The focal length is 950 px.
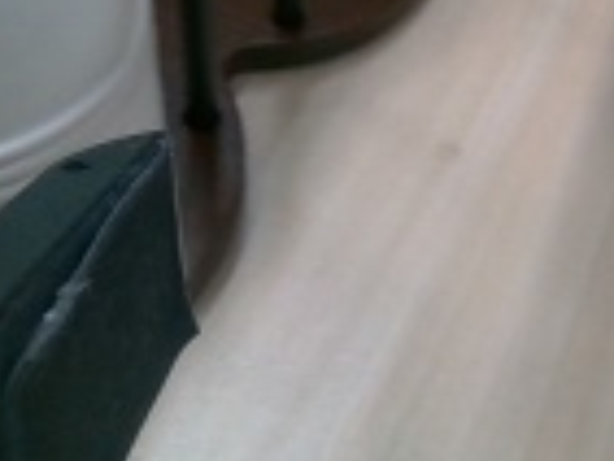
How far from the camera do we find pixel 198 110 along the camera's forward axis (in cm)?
21.2

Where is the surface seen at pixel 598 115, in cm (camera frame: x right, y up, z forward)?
(7.6, 3.0, 23.8)

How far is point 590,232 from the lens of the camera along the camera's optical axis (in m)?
0.219

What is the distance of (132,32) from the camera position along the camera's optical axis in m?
0.171

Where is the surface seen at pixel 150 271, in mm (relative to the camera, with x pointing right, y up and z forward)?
(-15, -4, 94)

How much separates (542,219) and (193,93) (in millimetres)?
86

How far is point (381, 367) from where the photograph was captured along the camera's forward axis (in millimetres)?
200

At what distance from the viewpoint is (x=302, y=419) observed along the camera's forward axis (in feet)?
0.637

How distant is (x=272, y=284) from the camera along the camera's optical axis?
0.209 m

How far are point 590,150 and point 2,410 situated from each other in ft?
0.620

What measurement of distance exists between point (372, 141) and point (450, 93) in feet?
0.086

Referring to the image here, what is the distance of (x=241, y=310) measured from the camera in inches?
8.11

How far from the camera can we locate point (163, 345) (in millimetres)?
99

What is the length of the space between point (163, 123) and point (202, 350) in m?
0.049

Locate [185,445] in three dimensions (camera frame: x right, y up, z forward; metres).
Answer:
(-0.022, -0.041, 0.191)

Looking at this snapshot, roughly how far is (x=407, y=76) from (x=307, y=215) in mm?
50

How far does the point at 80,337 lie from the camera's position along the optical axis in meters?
0.079
